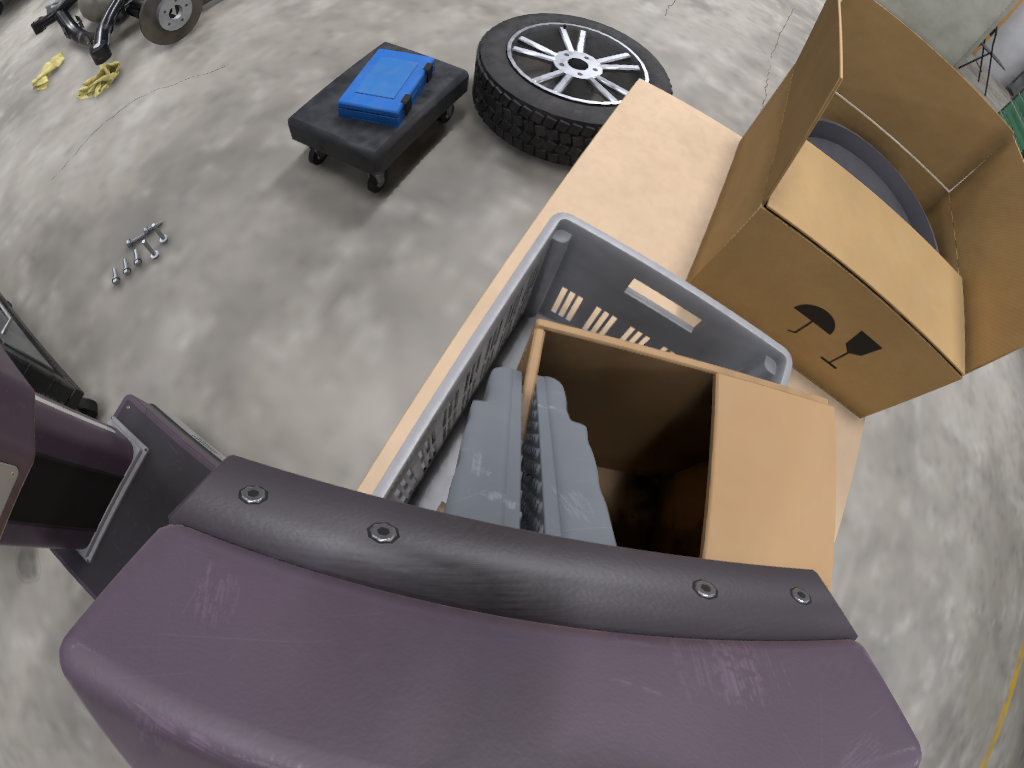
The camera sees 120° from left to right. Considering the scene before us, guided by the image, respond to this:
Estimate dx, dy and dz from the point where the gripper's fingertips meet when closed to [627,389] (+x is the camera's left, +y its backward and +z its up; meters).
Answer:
(-0.047, -0.026, 0.004)

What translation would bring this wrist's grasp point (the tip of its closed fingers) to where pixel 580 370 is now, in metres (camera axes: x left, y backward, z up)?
(-0.025, -0.017, 0.012)

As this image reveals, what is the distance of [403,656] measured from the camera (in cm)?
4.7

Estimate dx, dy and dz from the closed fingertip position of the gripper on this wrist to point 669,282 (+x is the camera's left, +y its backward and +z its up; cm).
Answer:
(-15.7, -28.9, 11.0)

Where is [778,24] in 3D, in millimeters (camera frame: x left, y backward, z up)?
(-1570, -2040, 2118)

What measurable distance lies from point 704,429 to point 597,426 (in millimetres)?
59

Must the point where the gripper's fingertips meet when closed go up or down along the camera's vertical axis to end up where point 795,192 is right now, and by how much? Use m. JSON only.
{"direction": "up", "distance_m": 0.250}

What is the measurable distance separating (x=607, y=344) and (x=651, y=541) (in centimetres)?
21.2

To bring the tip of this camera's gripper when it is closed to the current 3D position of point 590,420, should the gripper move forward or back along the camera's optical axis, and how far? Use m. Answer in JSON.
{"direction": "forward", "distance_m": 0.073}

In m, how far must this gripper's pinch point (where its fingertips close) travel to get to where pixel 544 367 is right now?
0.028

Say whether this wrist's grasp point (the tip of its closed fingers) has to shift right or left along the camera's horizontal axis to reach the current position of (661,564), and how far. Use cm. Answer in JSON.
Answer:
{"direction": "right", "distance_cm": 2.1}

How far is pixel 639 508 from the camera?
342 mm

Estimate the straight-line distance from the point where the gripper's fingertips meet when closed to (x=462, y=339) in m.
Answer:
0.479

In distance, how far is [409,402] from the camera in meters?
1.096

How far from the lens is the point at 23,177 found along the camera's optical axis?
111.1 cm

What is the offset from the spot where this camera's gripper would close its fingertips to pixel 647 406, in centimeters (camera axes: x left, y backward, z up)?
(-6.0, -3.9, -0.4)

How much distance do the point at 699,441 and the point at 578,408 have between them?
0.074 metres

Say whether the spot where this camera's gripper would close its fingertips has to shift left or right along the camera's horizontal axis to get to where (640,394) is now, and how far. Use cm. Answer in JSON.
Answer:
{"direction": "right", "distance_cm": 5.4}

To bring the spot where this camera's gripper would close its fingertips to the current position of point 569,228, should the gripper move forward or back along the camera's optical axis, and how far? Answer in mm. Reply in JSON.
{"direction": "forward", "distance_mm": 298}

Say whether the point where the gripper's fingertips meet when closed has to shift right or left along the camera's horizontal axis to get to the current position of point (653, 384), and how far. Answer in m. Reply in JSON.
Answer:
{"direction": "right", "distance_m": 0.056}
